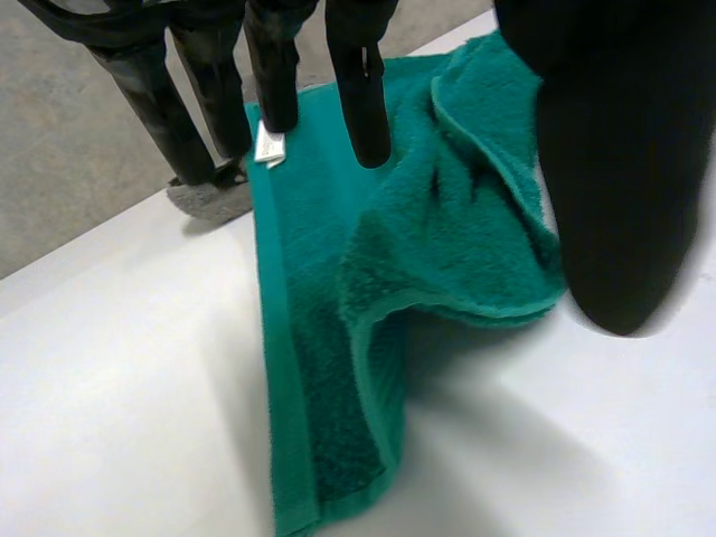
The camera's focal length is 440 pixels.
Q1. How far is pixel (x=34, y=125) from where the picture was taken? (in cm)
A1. 52.4 centimeters from the camera.

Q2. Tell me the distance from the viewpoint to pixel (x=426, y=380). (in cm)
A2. Pixel (x=426, y=380) sits about 18.3 centimeters away.

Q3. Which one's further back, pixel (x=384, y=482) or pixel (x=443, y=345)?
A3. Pixel (x=443, y=345), I'd say.

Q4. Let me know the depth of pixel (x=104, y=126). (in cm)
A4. Maybe 55.8 centimeters.

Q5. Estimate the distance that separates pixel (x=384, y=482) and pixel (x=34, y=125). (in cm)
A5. My estimate is 60.0 centimeters.

